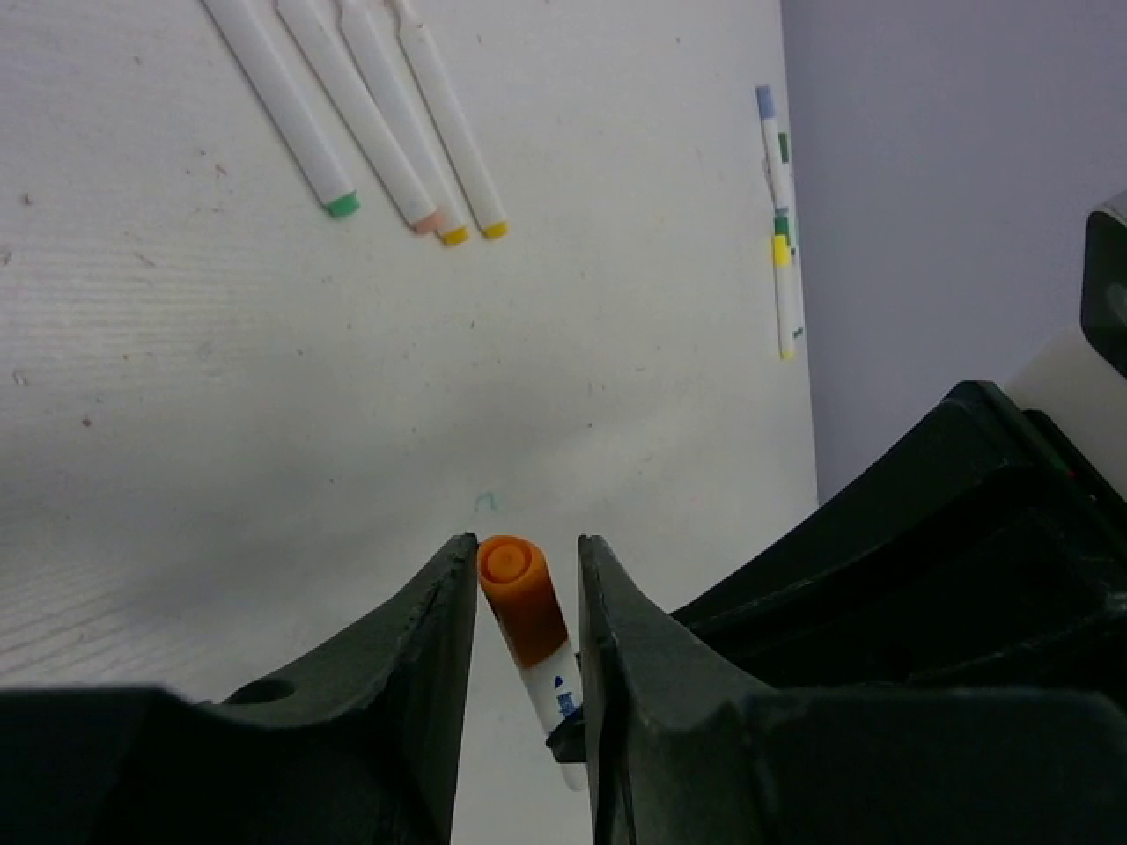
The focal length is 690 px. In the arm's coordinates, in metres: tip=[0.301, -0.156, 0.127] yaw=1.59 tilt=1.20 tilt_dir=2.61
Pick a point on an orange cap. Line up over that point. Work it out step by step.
Orange cap: at (515, 580)
Where the gripper would land: (238, 520)
Offset right in the image ≈ -0.024 m, after correcting for the viewing angle (in raw pixels, the point is right of the landing spot)
Offset up in the image ≈ -0.005 m
Image right, in the arm's axes = (cos(yaw), sin(yaw)) = (cos(1.59), sin(1.59)) = (-0.019, 1.000)
Image up, in the arm's axes = (-sin(yaw), cos(yaw)) = (-1.000, -0.019)
Move = offset right · image right + offset up · image up = -0.024 · (-0.019, 1.000) + (-0.005) · (-1.000, -0.019) = (0.005, -0.024) m
Goal = tip + move = (0.301, -0.156) + (0.005, -0.024) = (0.306, -0.180) m
Distance to move = √(0.005² + (-0.024)²) = 0.025 m
Lined up to begin with (within 0.02 m)? 0.025 ≥ 0.02, so no
